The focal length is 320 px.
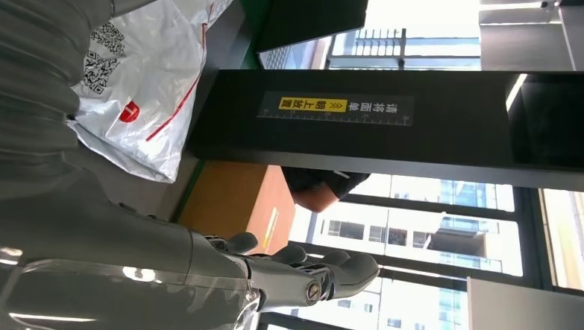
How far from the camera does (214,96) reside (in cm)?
49.7

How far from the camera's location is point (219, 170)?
1.678 ft

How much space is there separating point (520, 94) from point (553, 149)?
8.3cm

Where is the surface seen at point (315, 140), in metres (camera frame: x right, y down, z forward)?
(0.031, -0.032, 0.423)

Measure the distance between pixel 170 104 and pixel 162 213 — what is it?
0.170 m

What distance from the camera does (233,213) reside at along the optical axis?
47.8 cm

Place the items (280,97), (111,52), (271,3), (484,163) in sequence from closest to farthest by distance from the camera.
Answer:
(111,52) < (484,163) < (280,97) < (271,3)

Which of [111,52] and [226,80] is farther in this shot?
[226,80]

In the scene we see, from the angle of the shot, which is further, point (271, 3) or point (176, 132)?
point (271, 3)

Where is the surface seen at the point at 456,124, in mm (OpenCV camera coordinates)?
(203, -51, 395)

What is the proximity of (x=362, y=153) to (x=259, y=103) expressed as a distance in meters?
0.170

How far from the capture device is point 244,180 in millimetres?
507

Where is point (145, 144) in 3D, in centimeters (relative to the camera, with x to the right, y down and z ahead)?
(-14.2, -1.9, 31.1)

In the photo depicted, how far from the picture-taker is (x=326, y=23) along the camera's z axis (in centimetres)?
65.3

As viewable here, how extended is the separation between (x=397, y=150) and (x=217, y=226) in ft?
0.891

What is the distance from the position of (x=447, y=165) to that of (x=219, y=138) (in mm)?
297

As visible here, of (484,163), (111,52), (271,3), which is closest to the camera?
(111,52)

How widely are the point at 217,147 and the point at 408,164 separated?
0.254 m

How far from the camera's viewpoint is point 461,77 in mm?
427

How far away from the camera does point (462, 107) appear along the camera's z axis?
0.404 meters

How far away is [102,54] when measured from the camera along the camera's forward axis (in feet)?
0.871

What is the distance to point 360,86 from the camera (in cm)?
45.6
